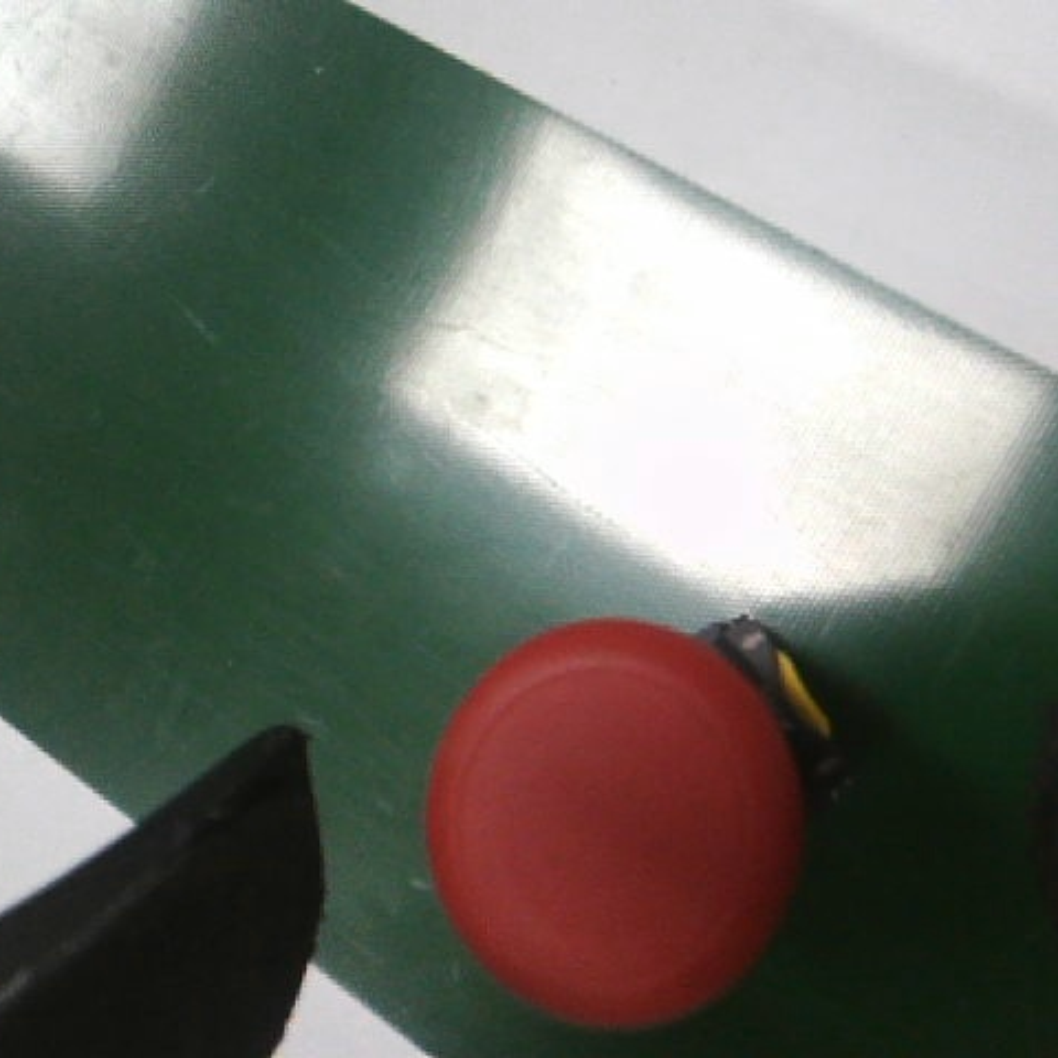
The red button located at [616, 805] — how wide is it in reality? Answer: 40 mm
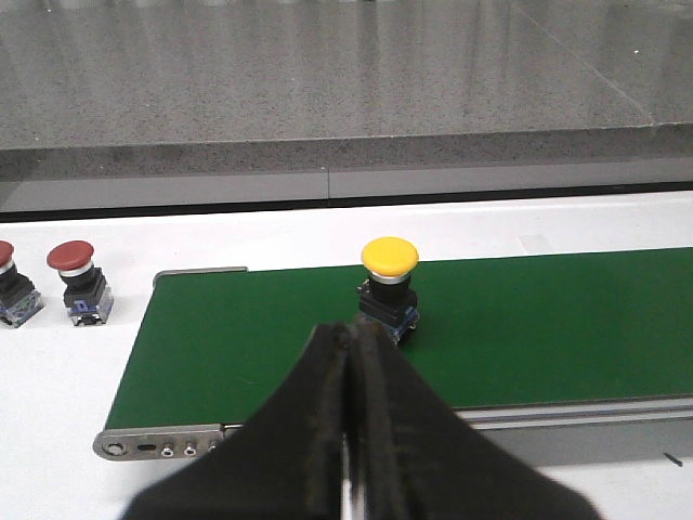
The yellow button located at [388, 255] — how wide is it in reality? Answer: 37 mm
